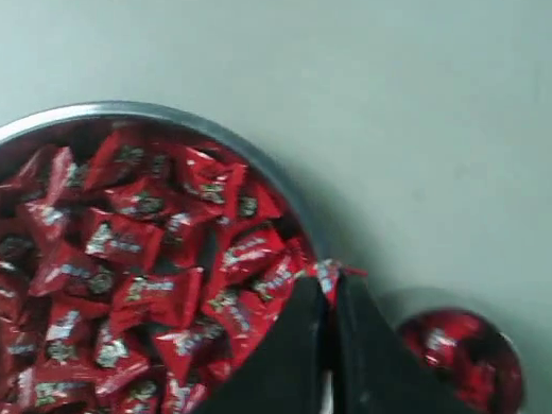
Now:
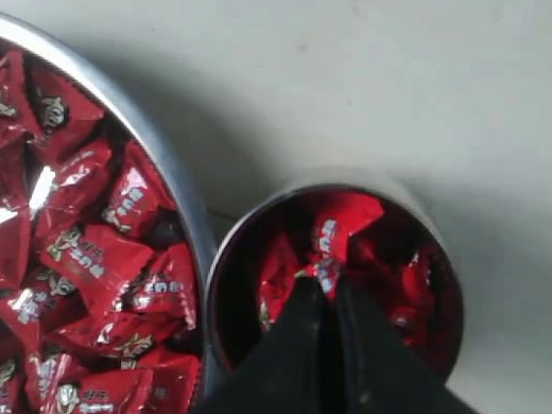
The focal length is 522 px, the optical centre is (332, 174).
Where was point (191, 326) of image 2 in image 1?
hidden
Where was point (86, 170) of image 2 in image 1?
[255, 251]
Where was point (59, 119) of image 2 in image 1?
[248, 212]
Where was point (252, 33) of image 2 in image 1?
[383, 178]
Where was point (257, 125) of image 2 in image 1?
[372, 243]
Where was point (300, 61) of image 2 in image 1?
[413, 205]
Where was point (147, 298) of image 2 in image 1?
hidden
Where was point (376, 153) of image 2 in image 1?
[453, 282]
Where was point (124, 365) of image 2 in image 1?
hidden
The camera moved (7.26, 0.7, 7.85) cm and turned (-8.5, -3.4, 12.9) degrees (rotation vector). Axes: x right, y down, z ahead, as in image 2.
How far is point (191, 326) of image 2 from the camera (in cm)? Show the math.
Match in image 1: hidden, so can't triangulate
Depth ≈ 19.6 cm
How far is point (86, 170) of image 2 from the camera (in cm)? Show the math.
Match in image 1: (255, 251)
Lens distortion: small
With the camera's turn undone = (255, 251) rotated by (8.5, 3.4, -12.9) degrees = (297, 185)
Shift in x = 297 - 86 = 211 px
Pixels from centre = 297 - 332 = -35 px
Depth = (focal length · move right - pixels from centre · move ahead) / shift = (522 · 7.26 - (-35) · 7.85) / 211 = (3789.72 - (-274.75)) / 211 = 4064.47 / 211 = 19.3 cm
